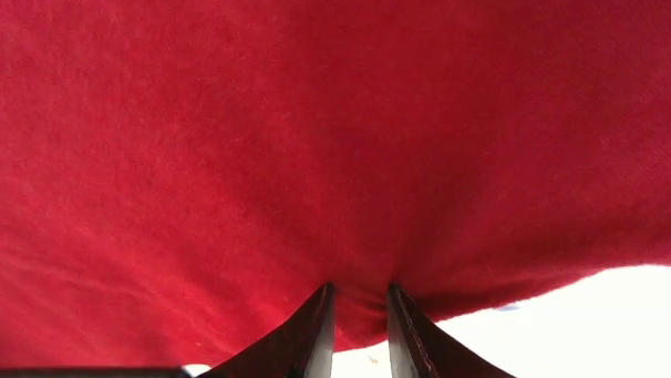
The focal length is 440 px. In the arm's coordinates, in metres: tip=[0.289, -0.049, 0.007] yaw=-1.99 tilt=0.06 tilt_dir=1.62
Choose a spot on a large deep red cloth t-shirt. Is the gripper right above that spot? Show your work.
Large deep red cloth t-shirt: pixel (229, 141)
Spot straight below the gripper: (359, 295)
Error right in the image ≈ -0.031 m
Error up in the image ≈ 0.062 m
Image right, in the arm's axes = (cos(yaw), sin(yaw)) = (cos(-1.99), sin(-1.99)) = (-0.407, -0.913)
Image up, in the arm's axes = (-sin(yaw), cos(yaw)) = (0.913, -0.407)
Move = error right × image right + error up × image up = -0.031 × (-0.407, -0.913) + 0.062 × (0.913, -0.407) = (0.069, 0.003) m
New position = tip + move = (0.289, -0.049) + (0.069, 0.003) = (0.358, -0.046) m
Distance to move = √(0.069² + 0.003²) = 0.069 m
Lined up (within 0.02 m)? 0.069 ≥ 0.02, so no
